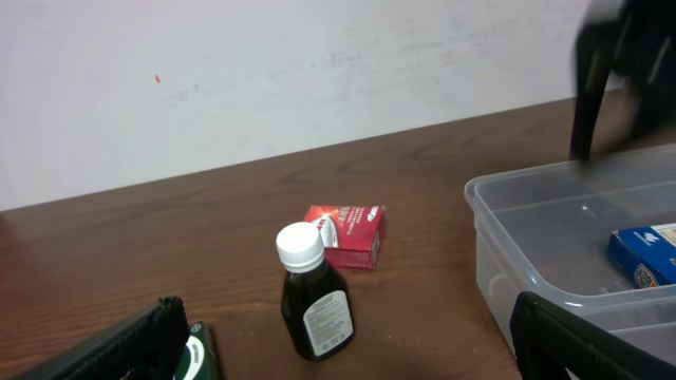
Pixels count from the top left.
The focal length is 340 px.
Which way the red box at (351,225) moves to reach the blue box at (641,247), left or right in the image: right.
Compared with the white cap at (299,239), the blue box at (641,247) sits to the right in the photo.
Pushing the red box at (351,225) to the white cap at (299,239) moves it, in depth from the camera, closer
